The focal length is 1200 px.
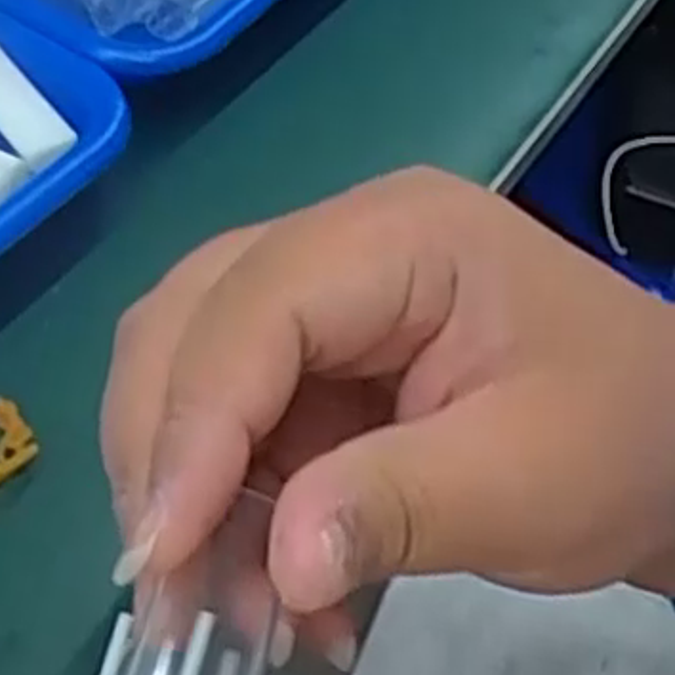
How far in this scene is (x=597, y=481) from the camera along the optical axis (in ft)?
0.75

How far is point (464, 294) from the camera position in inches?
8.81

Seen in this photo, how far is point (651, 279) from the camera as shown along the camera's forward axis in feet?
2.45

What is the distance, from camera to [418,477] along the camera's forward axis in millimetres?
212

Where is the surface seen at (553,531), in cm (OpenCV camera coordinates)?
(3.7, 3.3, 22.5)

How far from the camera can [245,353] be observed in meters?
0.20

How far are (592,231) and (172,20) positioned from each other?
0.41m

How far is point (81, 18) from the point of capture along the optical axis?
1.171 feet

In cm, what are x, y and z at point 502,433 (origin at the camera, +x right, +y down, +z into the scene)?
(2.9, 1.6, 22.3)

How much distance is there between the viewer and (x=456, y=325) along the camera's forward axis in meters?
0.23

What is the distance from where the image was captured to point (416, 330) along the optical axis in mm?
224

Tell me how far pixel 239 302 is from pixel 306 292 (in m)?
0.01

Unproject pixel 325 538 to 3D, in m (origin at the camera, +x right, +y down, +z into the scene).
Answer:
(-0.002, 0.030, 0.192)

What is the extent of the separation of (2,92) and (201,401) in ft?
0.59

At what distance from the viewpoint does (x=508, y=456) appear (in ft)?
0.73
